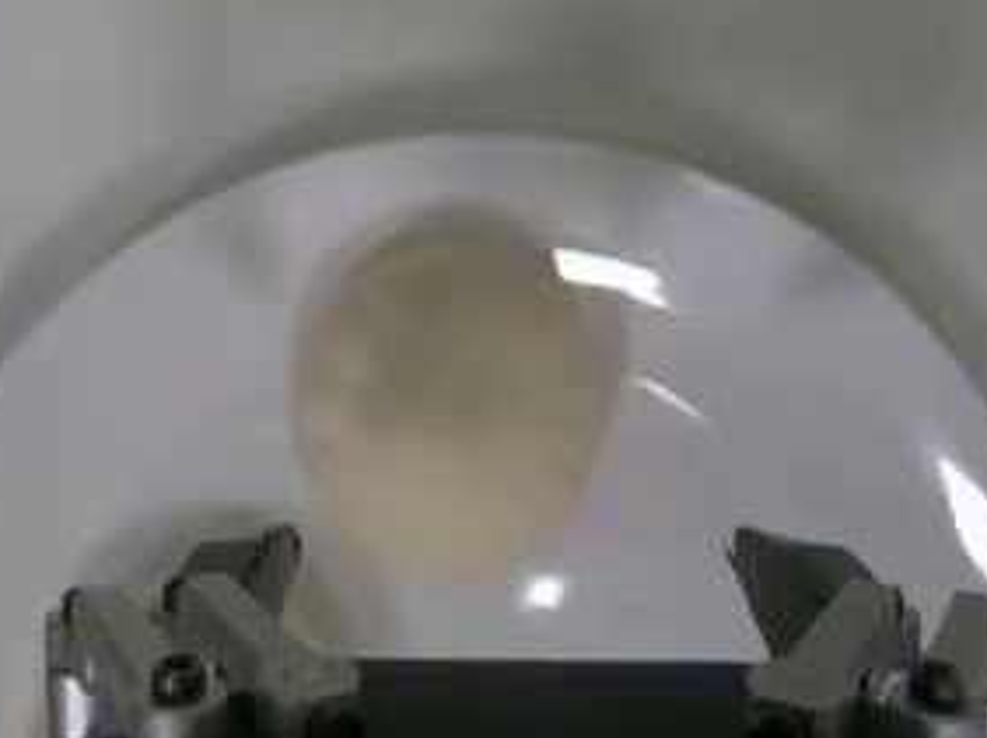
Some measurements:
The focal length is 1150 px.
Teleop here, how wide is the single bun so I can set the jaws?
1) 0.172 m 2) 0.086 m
2
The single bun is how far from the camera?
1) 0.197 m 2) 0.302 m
2
